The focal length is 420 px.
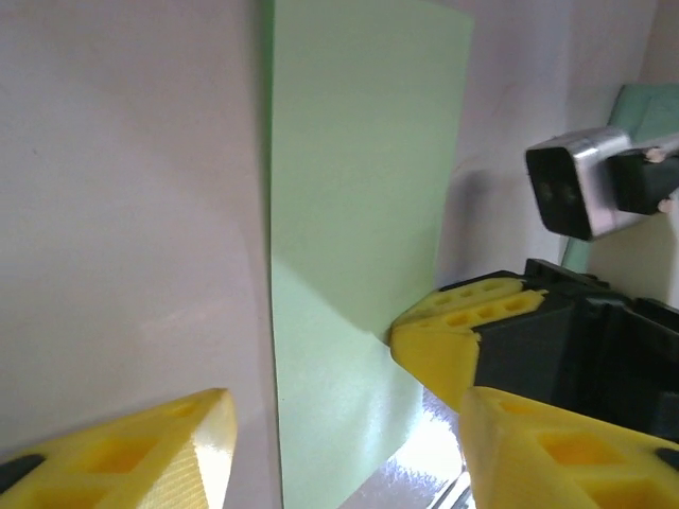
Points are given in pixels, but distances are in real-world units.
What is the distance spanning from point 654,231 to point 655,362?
52 millimetres

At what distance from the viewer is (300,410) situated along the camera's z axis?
15.0 cm

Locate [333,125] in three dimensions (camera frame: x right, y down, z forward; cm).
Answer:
(-0.2, -3.9, 12.8)

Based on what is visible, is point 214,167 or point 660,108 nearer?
point 214,167

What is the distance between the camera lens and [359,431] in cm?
18.6

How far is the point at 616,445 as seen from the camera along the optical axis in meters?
0.07

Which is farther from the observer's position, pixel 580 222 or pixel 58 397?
pixel 580 222

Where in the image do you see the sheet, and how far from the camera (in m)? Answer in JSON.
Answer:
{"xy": [350, 233], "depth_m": 0.147}

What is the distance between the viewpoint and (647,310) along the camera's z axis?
0.528 feet

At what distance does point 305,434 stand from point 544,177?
149 millimetres

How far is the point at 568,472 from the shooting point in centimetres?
5.9

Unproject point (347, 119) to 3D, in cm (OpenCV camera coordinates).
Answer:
(0.2, -4.3, 13.3)

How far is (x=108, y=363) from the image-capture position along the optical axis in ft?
0.30

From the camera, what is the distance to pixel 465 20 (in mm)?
171

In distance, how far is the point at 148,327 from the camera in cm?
9.8

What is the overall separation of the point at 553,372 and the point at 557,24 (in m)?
0.22

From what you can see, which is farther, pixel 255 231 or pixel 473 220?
pixel 473 220

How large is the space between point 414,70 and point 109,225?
0.12m
